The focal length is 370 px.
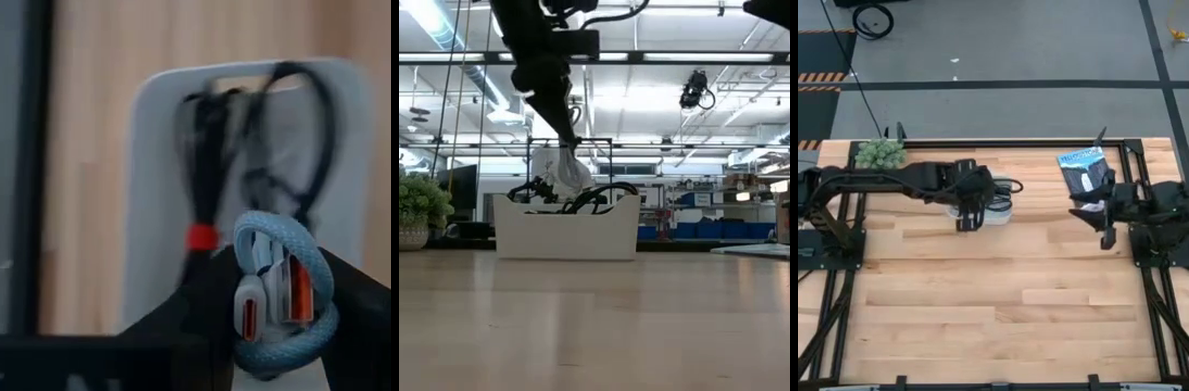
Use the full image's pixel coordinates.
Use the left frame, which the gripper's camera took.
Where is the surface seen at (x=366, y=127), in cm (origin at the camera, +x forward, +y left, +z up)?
(23.9, -11.6, 4.6)

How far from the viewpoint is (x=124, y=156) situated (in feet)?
1.07

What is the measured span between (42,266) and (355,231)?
10.95 inches

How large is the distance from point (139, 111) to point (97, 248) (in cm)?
15.2

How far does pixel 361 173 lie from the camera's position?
0.780 ft

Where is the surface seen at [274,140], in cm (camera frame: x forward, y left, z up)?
(25.6, -5.6, 3.8)

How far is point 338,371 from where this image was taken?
3.05 inches

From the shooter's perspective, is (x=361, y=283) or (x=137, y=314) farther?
(x=137, y=314)

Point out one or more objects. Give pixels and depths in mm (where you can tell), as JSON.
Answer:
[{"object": "light blue-grey cable", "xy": [280, 293]}, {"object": "red tie", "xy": [203, 236]}, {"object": "white bin", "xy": [152, 199], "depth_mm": 237}]

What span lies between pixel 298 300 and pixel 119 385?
0.183 feet

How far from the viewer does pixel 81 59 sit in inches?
14.09

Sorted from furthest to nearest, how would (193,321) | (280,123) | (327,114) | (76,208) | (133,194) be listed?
1. (76,208)
2. (280,123)
3. (133,194)
4. (327,114)
5. (193,321)

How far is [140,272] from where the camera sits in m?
0.23

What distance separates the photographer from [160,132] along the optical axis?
23.7cm

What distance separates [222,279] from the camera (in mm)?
81

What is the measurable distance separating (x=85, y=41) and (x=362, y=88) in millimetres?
252

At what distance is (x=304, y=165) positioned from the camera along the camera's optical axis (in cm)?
24.8

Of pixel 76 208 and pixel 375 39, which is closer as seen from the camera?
pixel 375 39
